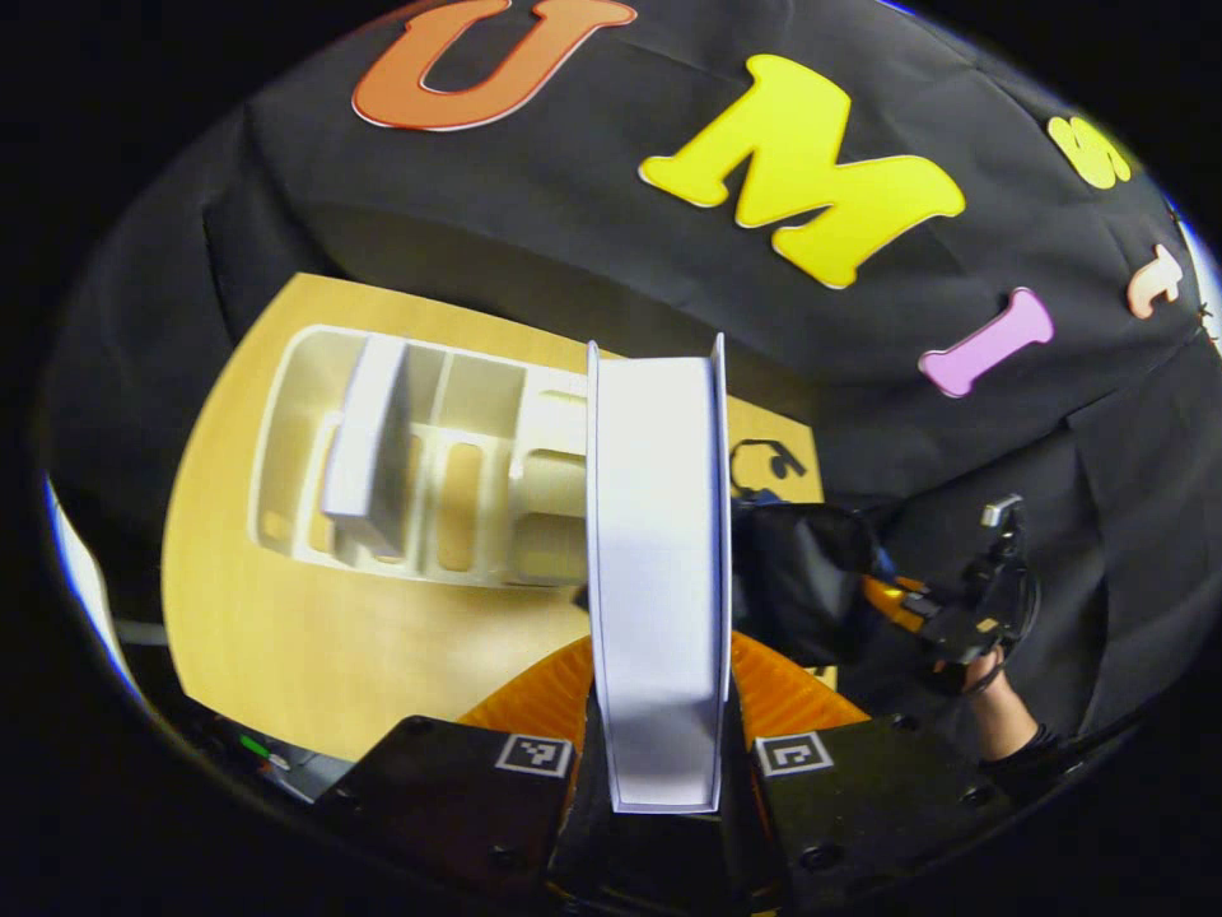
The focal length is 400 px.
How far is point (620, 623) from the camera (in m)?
0.099
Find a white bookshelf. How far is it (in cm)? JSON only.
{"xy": [416, 470], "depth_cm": 44.4}
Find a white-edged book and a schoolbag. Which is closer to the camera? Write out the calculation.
White-edged book: at (658, 562), depth ≈ 10.2 cm
Schoolbag: at (798, 572), depth ≈ 47.1 cm
Compare the depths: 10.2 < 47.1
Answer: white-edged book
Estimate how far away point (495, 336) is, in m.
0.586
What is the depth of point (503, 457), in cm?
51.3
